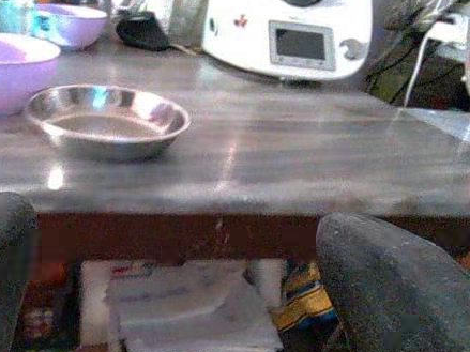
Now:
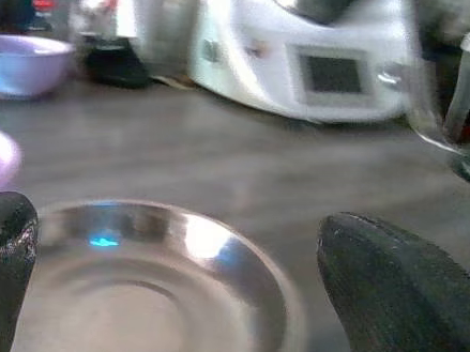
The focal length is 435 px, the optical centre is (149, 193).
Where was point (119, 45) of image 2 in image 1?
[145, 17]
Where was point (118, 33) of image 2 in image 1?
[147, 9]
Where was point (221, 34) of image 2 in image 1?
[220, 11]
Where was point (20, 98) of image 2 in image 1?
[69, 49]
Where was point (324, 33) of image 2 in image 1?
[298, 13]
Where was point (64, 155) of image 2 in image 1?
[92, 79]
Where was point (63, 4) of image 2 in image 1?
out of view
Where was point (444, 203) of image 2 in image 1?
[345, 126]
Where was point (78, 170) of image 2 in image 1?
hidden
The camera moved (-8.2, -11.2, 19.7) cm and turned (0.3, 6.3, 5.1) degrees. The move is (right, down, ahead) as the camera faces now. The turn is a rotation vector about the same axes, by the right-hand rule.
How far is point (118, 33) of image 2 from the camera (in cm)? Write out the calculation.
Match in image 1: (147, 9)
Lens distortion: small
Corrected for the turn = (147, 9) rotated by (-0.3, -6.3, -5.1) degrees = (83, 13)
Parallax in x = 83 - 118 = -35 px
Pixels from centre = 83 - 149 = -66 px
Depth = (focal length * move right - pixels from centre * move ahead) / parallax = (435 * (-8.2) - (-66) * 19.7) / (-35) = (-3567 - (-1300.2)) / (-35) = -2266.8 / (-35) = 64.8 cm
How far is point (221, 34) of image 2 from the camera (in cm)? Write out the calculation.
Match in image 1: (220, 11)
Lens distortion: small
Corrected for the turn = (220, 11) rotated by (-0.3, -6.3, -5.1) degrees = (155, 12)
Parallax in x = 155 - 221 = -66 px
Pixels from centre = 155 - 149 = 6 px
Depth = (focal length * move right - pixels from centre * move ahead) / parallax = (435 * (-8.2) - 6 * 19.7) / (-66) = (-3567 - 118.2) / (-66) = -3685.2 / (-66) = 55.8 cm
